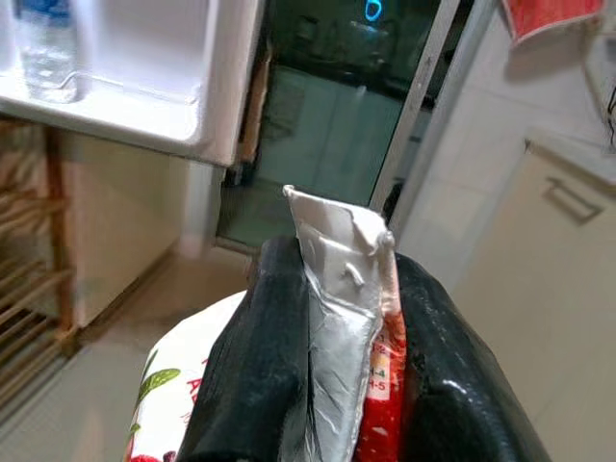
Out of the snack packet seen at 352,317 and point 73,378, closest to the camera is the snack packet seen at 352,317.
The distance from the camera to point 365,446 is 6.4 cm.
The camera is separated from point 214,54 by 51.0 cm.
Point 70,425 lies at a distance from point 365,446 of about 103.8 cm.
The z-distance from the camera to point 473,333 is 6.4 cm.
